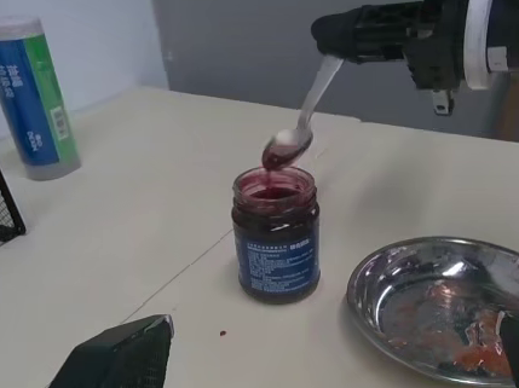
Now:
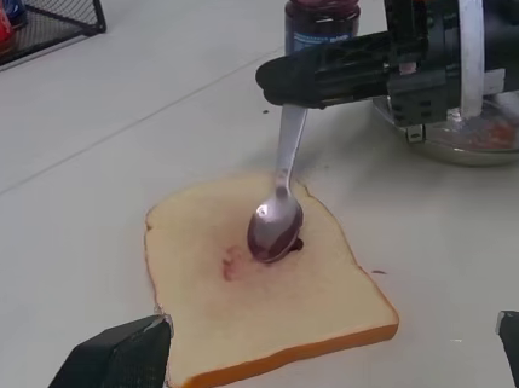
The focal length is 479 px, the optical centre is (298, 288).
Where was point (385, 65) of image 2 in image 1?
moved
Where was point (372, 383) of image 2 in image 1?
out of view
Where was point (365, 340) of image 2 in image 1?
out of view
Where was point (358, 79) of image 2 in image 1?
moved
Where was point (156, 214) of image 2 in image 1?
out of view
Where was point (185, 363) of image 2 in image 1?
out of view
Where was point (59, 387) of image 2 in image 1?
on the gripper
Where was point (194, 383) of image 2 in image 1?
out of view
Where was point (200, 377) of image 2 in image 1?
out of view
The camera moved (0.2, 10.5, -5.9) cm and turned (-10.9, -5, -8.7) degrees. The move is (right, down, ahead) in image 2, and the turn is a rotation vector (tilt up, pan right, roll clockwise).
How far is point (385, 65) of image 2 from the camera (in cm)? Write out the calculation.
Match in image 1: it moved, so can't triangulate
Estimated depth ≈ 24.5 cm
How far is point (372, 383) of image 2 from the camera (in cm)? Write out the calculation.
Match in image 1: out of view, so can't triangulate
Estimated depth ≈ 22.4 cm
